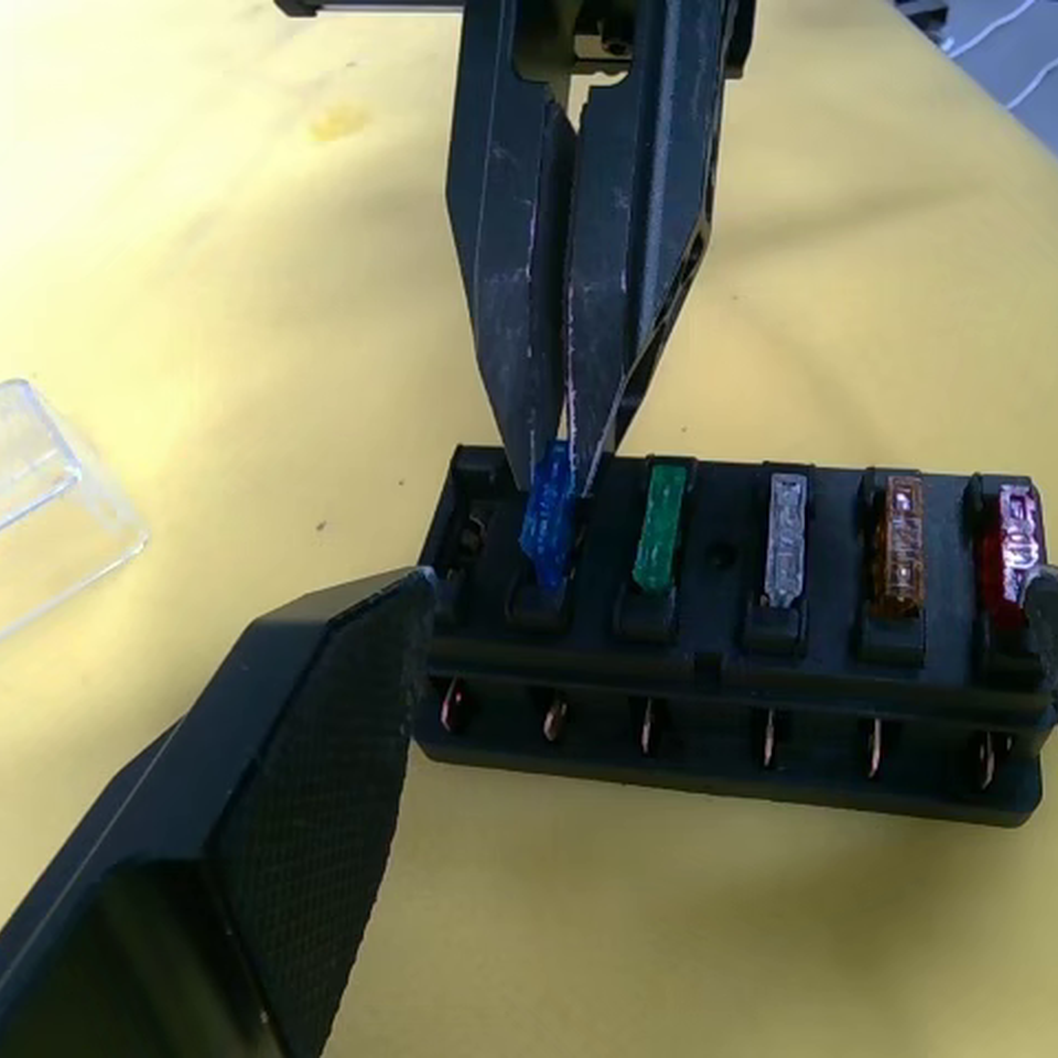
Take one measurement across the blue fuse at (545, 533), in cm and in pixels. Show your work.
Real span: about 2.1 cm
Edge pixels: (540, 587), (556, 440)
Span in the image = sqrt((556 - 540)^2 + (587 - 440)^2) = 148 px
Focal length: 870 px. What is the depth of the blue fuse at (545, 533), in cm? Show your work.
Distance = focal length * real span / span in the image = 870 * 2.1 / 148 = 12.3 cm
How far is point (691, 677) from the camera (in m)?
0.117
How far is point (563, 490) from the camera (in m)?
0.120
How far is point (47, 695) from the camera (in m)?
0.156
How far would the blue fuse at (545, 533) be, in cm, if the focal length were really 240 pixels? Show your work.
Distance = focal length * real span / span in the image = 240 * 2.1 / 148 = 3.4 cm
